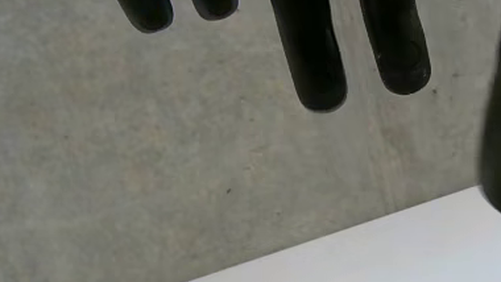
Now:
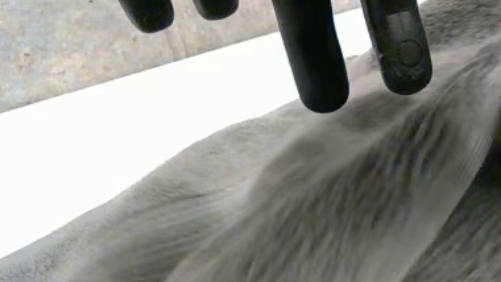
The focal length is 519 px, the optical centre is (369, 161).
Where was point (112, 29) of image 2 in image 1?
[340, 191]
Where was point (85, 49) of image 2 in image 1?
[318, 208]
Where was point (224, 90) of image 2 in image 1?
[427, 261]
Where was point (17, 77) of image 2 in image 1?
[270, 230]
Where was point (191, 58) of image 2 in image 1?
[399, 212]
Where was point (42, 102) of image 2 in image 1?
[285, 250]
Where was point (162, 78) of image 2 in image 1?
[376, 236]
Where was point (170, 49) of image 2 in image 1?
[383, 204]
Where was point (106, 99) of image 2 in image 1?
[332, 256]
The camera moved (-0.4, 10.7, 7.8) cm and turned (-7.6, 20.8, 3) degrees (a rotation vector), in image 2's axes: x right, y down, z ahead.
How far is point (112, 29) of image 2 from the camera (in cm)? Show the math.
Same point in image 1: (340, 191)
Lens distortion: small
Corrected for the turn = (340, 191) rotated by (7.6, -20.8, -3) degrees = (138, 128)
Shift in y = 128 - 29 = 99 px
Pixels from centre = 128 - 161 = -33 px
Depth = (focal length * move down - pixels from centre * move ahead) / shift = (519 * 10.7 - (-33) * 7.8) / 99 = (5553.3 - (-257.4)) / 99 = 5810.7 / 99 = 58.7 cm
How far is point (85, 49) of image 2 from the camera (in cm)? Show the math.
Same point in image 1: (318, 208)
Lens distortion: small
Corrected for the turn = (318, 208) rotated by (7.6, -20.8, -3) degrees = (113, 148)
Shift in y = 148 - 49 = 99 px
Pixels from centre = 148 - 161 = -13 px
Depth = (focal length * move down - pixels from centre * move ahead) / shift = (519 * 10.7 - (-13) * 7.8) / 99 = (5553.3 - (-101.4)) / 99 = 5654.7 / 99 = 57.1 cm
